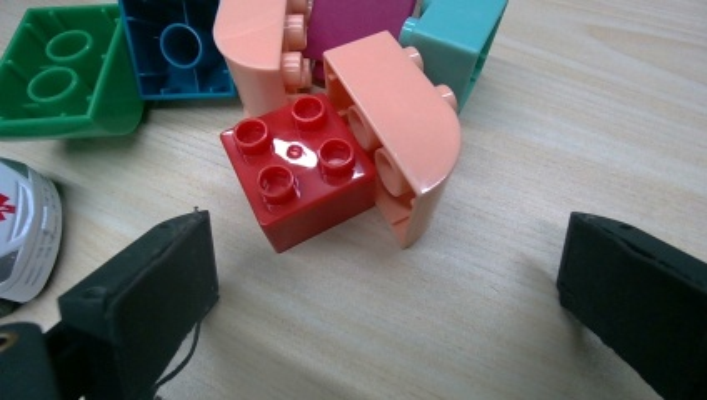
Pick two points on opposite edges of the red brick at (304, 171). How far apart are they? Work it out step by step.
Actual size ≈ 3.4 cm
Edges: (275, 111), (331, 225)
Size in pixels = √((331 - 275)² + (225 - 111)²) = 127 px
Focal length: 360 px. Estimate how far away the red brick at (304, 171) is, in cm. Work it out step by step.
Distance = focal length · actual size / size in pixels = 360 · 3.4 / 127 = 9.6 cm
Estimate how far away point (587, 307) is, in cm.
7.6
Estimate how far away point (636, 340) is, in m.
0.065
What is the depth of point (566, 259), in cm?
8.1
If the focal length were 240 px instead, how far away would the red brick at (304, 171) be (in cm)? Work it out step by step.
Distance = focal length · actual size / size in pixels = 240 · 3.4 / 127 = 6.4 cm
